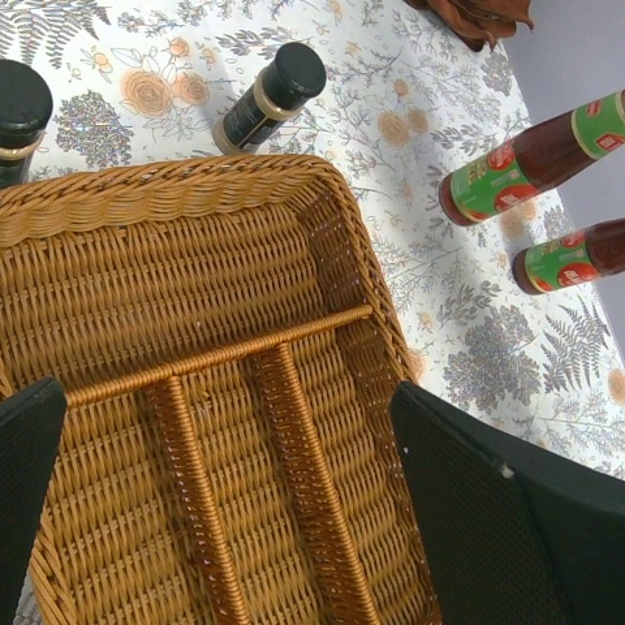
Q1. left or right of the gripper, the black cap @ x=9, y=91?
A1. It's left for the black cap @ x=9, y=91.

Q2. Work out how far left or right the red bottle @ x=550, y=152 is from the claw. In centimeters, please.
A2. I'd say 24.6 centimeters to the right.

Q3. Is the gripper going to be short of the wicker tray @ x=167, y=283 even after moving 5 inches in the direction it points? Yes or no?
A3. yes

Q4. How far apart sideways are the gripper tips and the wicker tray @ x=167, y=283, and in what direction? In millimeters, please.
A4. 49 millimeters to the left, more or less.

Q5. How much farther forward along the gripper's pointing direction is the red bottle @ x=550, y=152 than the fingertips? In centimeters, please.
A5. Something like 29.7 centimeters.

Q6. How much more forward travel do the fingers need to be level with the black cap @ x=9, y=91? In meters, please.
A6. About 0.191 meters.

